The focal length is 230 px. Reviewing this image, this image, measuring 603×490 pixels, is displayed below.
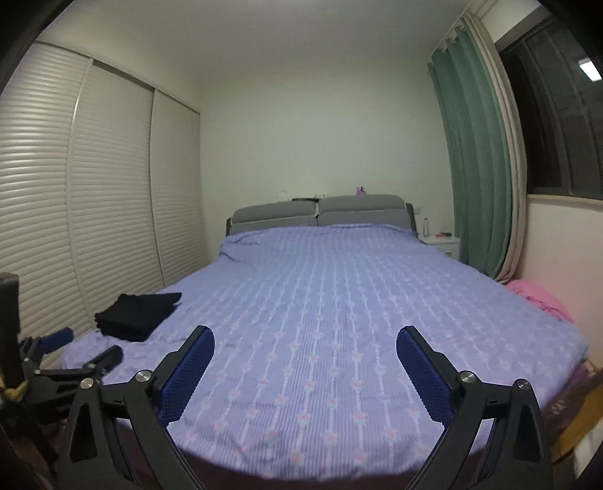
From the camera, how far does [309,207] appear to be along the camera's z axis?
89.05 inches

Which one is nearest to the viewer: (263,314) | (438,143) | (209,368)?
(209,368)

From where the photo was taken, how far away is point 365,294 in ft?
2.896

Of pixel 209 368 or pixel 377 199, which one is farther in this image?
pixel 377 199

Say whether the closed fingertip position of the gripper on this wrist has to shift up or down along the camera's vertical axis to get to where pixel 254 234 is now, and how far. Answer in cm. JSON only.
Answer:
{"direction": "up", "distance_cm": 23.5}

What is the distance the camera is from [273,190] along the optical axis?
250.8 centimetres

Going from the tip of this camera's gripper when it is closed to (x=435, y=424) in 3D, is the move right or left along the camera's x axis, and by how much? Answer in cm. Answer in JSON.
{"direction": "right", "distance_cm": 24.2}

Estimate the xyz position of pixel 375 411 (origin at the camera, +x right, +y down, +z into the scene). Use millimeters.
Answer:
(138, 294, 359)

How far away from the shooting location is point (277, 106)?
2.293 metres

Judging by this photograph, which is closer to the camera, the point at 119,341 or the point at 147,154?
the point at 119,341

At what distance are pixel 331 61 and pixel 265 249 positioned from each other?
2.420m

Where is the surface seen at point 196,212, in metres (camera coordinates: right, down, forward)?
(-1.258, -0.521, 2.489)

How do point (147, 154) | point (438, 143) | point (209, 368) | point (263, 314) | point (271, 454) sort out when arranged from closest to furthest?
point (271, 454) < point (209, 368) < point (263, 314) < point (147, 154) < point (438, 143)

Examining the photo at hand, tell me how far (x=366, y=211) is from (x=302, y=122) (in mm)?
1246

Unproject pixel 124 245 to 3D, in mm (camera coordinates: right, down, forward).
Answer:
(-1358, -87, 1385)

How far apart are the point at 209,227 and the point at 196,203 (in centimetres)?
35.4

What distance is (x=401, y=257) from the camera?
1350 mm

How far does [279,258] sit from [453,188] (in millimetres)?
2102

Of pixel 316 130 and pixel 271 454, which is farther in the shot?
pixel 316 130

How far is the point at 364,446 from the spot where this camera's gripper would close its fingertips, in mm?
347

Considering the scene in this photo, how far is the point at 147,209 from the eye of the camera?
1.660 meters

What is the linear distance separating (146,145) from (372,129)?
2292 mm

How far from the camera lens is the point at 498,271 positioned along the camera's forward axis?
4.384 ft

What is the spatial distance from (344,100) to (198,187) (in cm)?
200.6

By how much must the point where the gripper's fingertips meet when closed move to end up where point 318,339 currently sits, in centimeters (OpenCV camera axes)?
(4.0, 19.1, 49.0)

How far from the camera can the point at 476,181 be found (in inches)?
63.60

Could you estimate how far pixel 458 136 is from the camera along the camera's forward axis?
1732 millimetres
